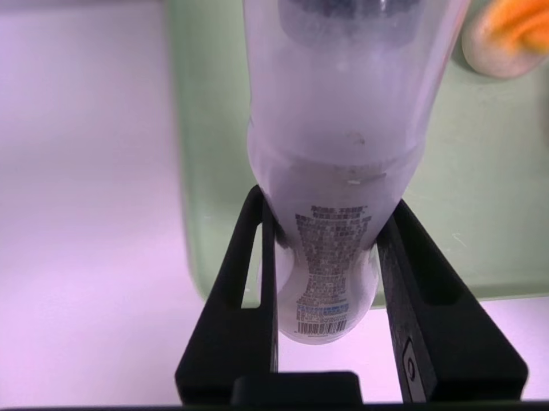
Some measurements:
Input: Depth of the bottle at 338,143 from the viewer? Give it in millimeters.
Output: about 109 mm
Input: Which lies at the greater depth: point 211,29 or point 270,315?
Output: point 211,29
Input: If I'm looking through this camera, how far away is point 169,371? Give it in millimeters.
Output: about 286 mm
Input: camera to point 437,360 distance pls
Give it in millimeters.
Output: about 76 mm
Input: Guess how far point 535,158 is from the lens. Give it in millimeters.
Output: about 250 mm
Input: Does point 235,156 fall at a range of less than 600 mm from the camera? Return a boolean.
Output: true
